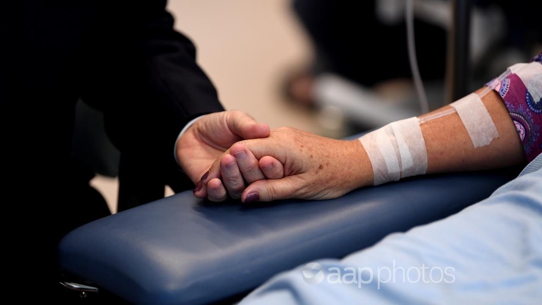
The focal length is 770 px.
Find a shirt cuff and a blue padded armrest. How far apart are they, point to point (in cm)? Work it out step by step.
Shirt cuff: at (181, 134), depth ~ 101.8 cm
Blue padded armrest: at (251, 238), depth ~ 79.0 cm
Gap across the image ~ 14.9 cm
Depth gap = 101.8 - 79.0 = 22.8 cm
Distance = sqrt(gap across the image**2 + depth gap**2) = sqrt(14.9**2 + 22.8**2) = 27.2 cm
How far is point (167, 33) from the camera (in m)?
1.113
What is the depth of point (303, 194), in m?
0.872
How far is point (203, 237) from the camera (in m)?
0.791
